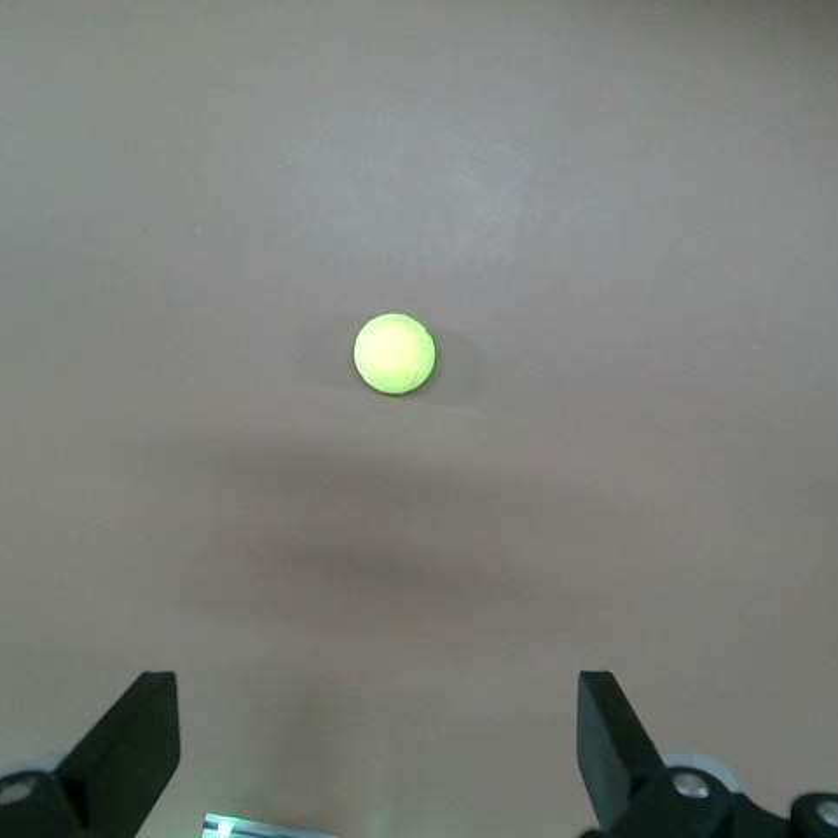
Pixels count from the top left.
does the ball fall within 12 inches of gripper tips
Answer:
No
